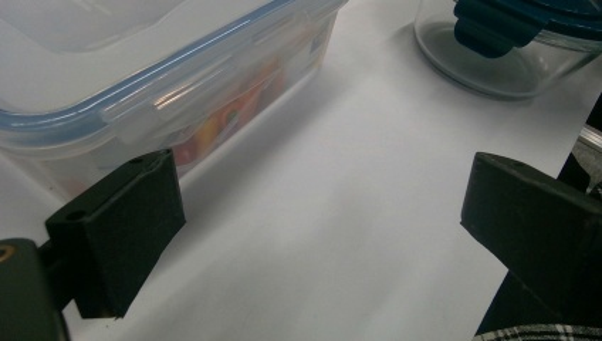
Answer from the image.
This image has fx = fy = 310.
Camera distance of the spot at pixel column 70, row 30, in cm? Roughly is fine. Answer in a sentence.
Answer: The depth of the spot at pixel column 70, row 30 is 20 cm.
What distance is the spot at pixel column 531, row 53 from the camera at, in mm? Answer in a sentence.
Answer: From where the picture was taken, the spot at pixel column 531, row 53 is about 305 mm away.
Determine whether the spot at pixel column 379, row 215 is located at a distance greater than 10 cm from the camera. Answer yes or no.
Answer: Yes.
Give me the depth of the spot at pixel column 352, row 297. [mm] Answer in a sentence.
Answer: Relative to the camera, the spot at pixel column 352, row 297 sits at a depth of 130 mm.
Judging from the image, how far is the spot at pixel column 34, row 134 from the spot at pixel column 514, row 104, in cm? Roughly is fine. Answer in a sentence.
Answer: From the spot at pixel column 34, row 134 to the spot at pixel column 514, row 104 it is 30 cm.
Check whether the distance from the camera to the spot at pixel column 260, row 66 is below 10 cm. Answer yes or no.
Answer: No.
